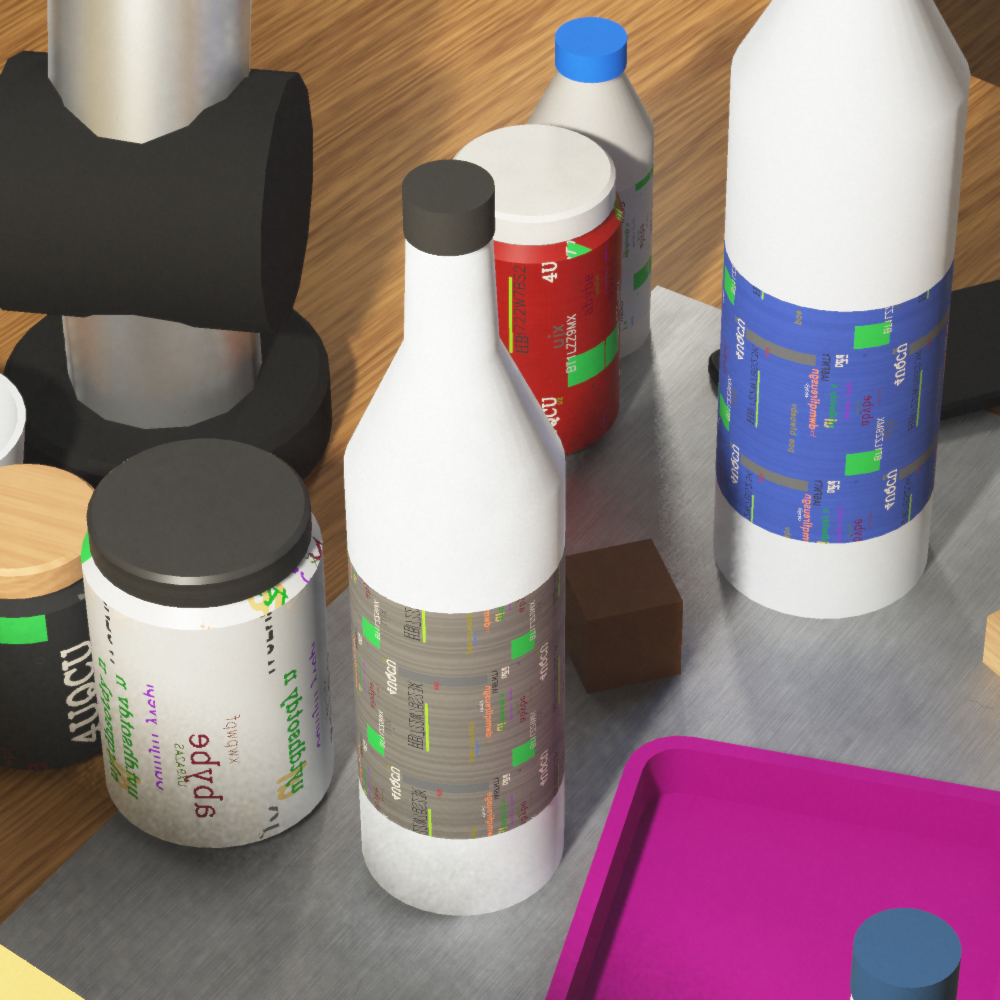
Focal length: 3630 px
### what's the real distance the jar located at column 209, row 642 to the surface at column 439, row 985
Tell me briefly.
Around 0.5ft, point to point.

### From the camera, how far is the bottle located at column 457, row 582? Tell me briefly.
It's about 4.0ft away.

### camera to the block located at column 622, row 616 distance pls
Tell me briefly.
I'd say 4.6ft.

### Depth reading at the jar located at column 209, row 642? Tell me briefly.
About 4.2ft from the camera.

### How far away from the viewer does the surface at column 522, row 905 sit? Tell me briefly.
4.4ft.

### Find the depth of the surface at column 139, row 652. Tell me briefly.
Close to 4.3ft.

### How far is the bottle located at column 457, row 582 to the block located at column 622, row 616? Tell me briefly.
My estimate is 0.6ft.

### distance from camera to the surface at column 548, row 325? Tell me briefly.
4.9ft.

